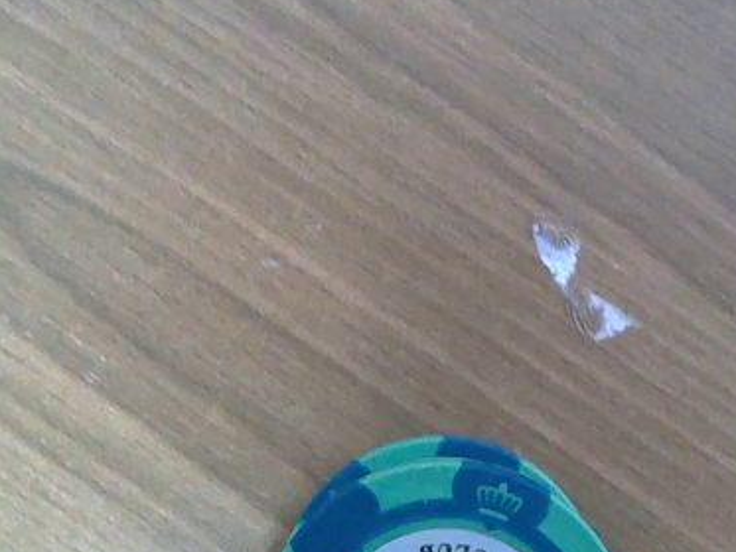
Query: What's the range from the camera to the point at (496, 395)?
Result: 3.8in
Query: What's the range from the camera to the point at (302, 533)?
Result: 3.1in
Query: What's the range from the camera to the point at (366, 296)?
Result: 3.9in
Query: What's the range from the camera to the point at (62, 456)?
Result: 3.9in
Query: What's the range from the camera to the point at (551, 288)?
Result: 3.8in
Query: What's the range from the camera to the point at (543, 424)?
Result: 3.7in
